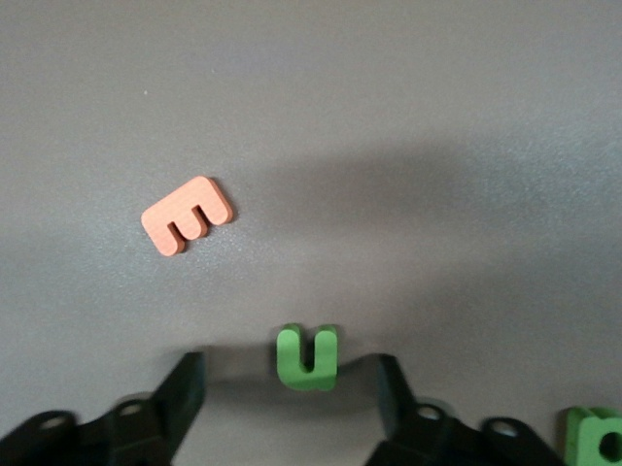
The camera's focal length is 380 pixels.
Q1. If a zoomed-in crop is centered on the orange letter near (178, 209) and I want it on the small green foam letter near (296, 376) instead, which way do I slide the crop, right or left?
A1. right

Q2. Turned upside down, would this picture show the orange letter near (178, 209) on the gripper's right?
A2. yes

